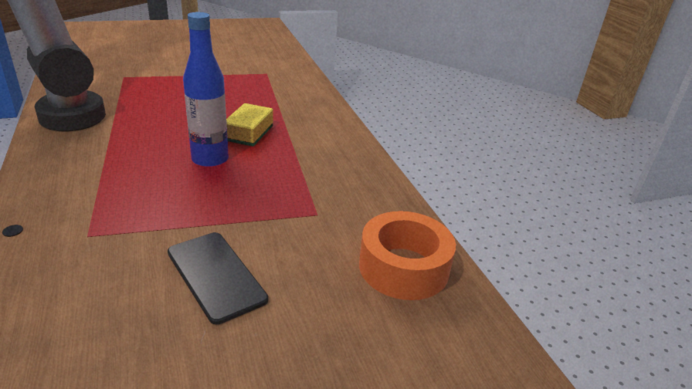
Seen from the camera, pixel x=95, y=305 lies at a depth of 585mm.
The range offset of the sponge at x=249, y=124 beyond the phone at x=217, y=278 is 277mm.
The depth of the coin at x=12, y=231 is 676mm.
